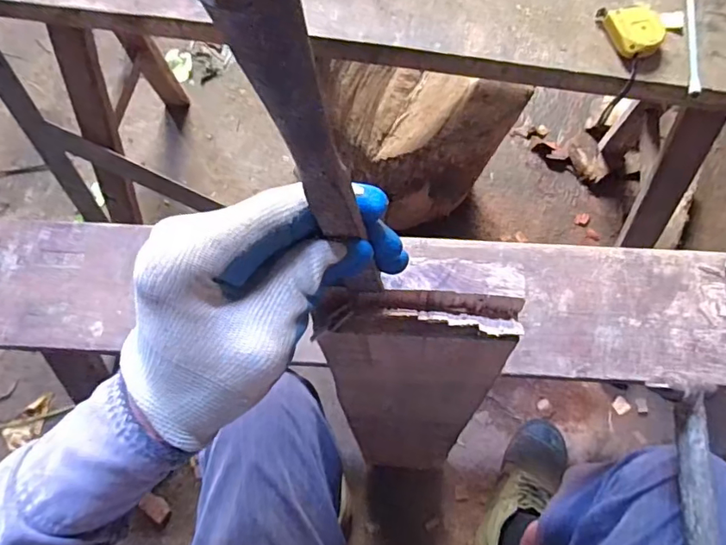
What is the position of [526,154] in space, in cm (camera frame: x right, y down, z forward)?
(35.1, -25.3, 111.7)

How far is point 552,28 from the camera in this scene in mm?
612

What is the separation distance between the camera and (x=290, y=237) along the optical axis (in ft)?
0.696

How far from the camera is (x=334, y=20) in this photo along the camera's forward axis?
2.018 ft

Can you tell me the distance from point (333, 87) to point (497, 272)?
53.0cm

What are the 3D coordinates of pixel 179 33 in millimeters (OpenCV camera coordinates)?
(-225, -294, 640)

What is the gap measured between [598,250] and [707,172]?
2.624 feet

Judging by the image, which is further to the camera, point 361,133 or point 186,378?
point 361,133

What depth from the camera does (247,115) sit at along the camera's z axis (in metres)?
1.156

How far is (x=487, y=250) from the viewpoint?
52.3 cm

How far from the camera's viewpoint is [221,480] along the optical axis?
0.429 m

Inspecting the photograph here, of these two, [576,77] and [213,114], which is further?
[213,114]

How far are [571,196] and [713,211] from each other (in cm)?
28.8

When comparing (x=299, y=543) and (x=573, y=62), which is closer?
(x=299, y=543)

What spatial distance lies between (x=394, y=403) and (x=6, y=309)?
388 mm

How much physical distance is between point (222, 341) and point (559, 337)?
1.242 ft

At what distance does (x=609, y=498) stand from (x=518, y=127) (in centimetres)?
84.8

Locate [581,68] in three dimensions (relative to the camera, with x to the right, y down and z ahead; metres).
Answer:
(0.250, -0.234, 0.596)

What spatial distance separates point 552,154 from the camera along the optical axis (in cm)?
111.1

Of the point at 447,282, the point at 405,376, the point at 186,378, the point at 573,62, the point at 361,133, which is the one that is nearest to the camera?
the point at 186,378

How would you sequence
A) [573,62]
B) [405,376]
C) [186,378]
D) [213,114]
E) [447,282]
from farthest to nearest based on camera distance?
[213,114]
[573,62]
[405,376]
[447,282]
[186,378]

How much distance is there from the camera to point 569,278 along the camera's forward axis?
514 mm

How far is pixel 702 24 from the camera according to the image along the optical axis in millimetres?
615
